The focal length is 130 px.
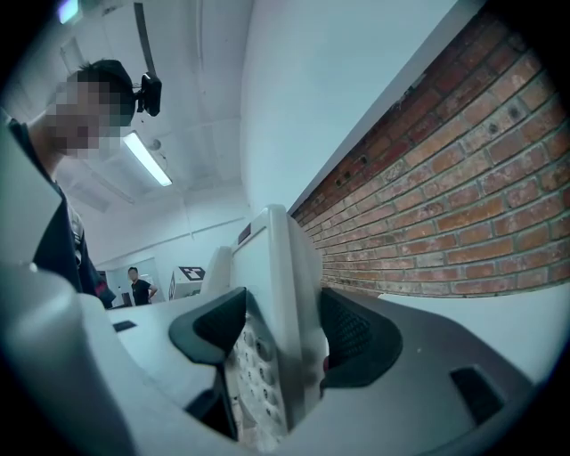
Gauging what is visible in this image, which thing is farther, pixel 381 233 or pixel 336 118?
pixel 381 233

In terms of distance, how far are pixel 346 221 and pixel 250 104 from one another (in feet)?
4.865

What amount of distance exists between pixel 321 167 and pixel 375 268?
0.559m

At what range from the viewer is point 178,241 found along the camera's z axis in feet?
7.957

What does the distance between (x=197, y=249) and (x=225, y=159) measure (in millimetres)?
1924

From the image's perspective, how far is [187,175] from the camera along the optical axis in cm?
238.5

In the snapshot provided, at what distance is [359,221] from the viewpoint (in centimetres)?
62.4

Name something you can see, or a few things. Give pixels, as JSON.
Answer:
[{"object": "phone", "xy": [276, 294]}]

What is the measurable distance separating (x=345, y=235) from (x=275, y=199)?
750 millimetres

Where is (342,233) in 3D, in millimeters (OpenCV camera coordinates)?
(344, 61, 766)

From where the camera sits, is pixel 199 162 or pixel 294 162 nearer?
pixel 294 162

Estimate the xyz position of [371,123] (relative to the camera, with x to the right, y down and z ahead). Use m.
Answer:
(0.298, -0.343, 0.351)

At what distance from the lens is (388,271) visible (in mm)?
513

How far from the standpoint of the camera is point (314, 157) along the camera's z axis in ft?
1.915

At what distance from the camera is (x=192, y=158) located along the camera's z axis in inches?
80.56

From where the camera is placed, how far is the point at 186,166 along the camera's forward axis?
214.5 cm

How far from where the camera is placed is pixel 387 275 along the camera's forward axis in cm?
52.0

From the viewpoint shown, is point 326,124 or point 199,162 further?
point 199,162
